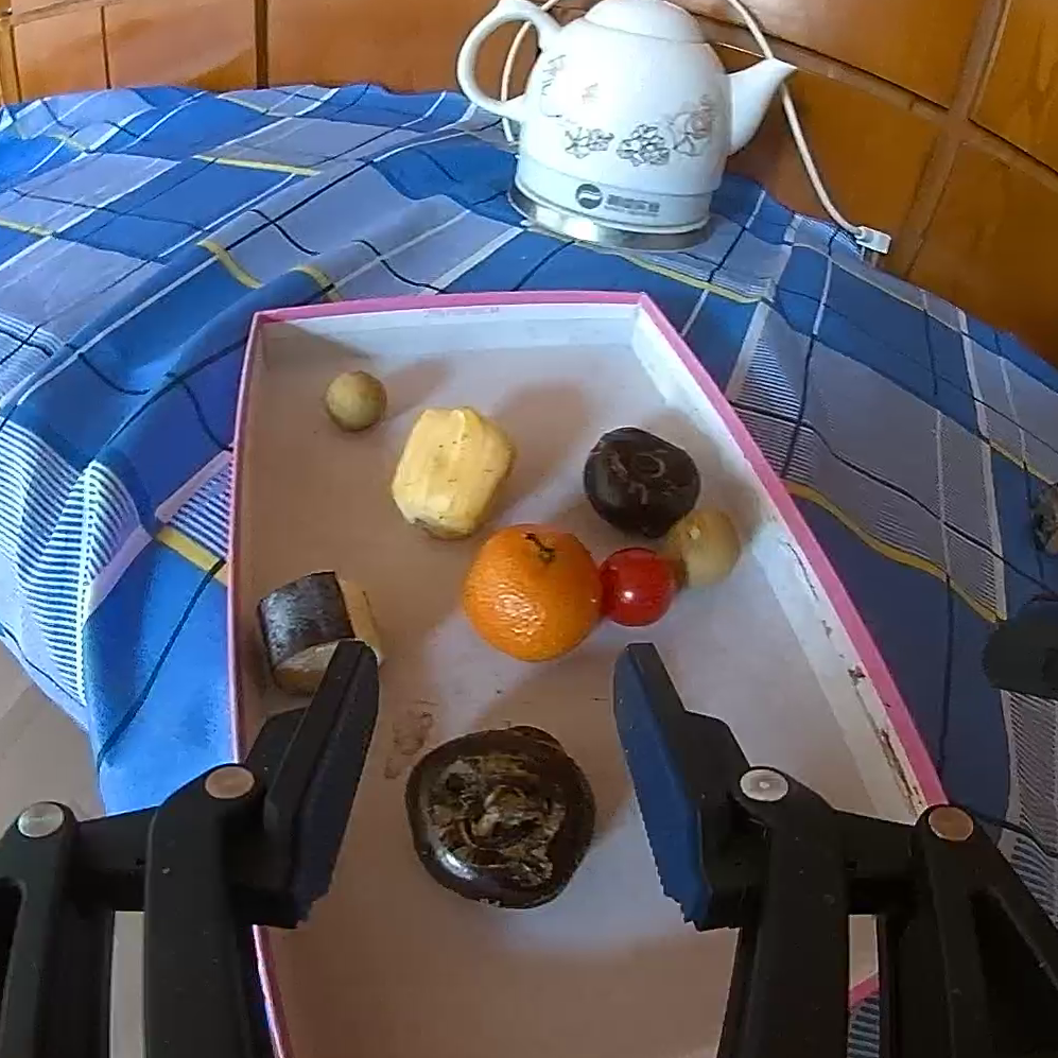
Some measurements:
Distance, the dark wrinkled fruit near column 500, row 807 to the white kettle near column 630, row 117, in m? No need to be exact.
~0.38 metres

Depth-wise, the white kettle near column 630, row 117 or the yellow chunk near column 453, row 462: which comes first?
The yellow chunk

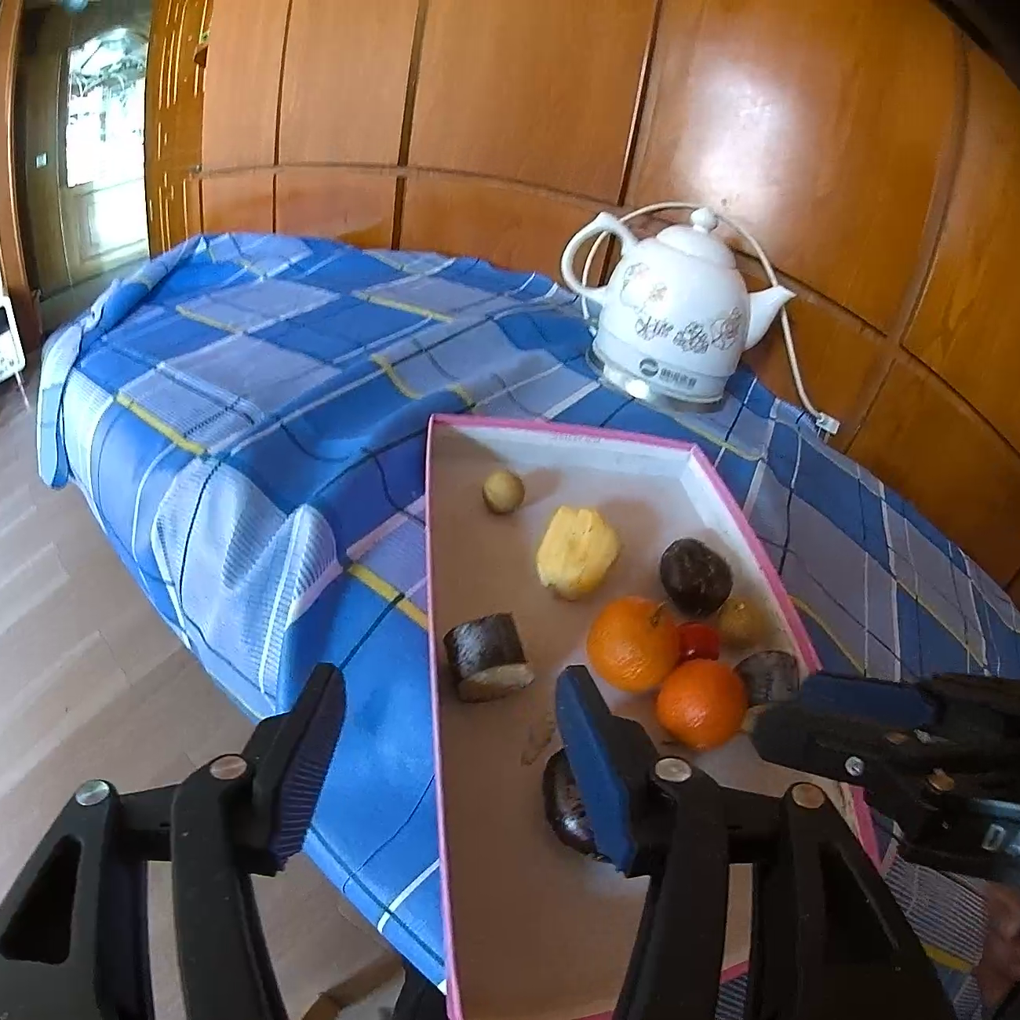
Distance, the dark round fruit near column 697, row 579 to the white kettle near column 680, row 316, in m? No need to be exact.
~0.27 metres

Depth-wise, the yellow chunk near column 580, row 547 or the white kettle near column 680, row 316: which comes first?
The yellow chunk

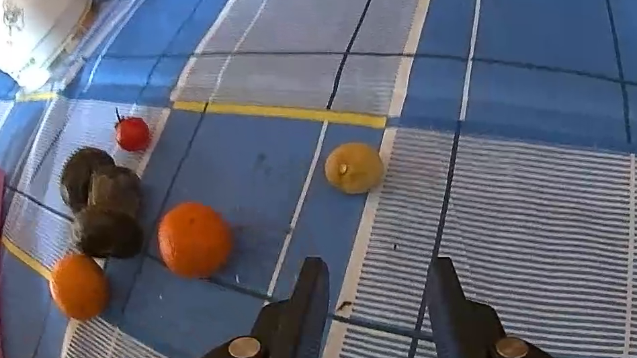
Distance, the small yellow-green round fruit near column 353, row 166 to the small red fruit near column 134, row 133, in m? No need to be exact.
~0.17 metres

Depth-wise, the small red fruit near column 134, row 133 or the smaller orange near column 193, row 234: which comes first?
The smaller orange

